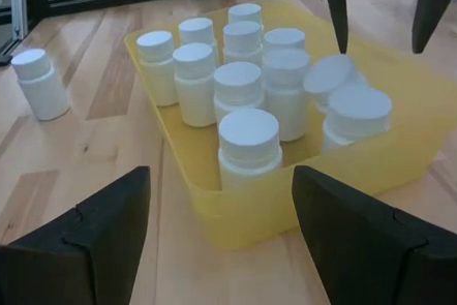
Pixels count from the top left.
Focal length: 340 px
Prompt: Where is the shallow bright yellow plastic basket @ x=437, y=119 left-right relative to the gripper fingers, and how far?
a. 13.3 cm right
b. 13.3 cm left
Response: a.

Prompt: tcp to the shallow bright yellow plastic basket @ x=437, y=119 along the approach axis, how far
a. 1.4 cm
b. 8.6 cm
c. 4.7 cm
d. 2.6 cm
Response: b.

